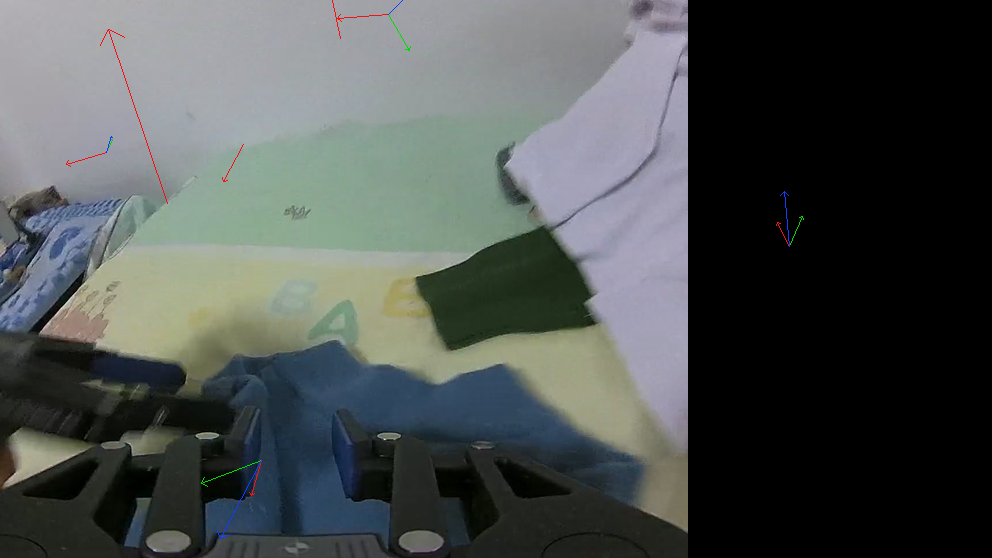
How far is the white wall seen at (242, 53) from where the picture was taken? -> Estimated at 50.9 cm.
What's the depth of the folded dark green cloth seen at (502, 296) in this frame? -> About 26.2 cm from the camera.
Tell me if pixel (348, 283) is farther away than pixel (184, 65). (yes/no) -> no
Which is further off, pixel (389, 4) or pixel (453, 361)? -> The more distant is pixel (389, 4).
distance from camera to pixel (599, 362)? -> Maybe 20.5 cm.
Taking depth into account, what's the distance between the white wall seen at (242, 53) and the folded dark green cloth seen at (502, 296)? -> Roughly 46.0 cm.
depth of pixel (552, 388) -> 20.7 cm.
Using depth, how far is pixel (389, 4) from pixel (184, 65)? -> Close to 32.1 cm.
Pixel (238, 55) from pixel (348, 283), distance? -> The distance is about 38.3 cm.
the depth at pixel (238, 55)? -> Roughly 51.2 cm from the viewpoint.
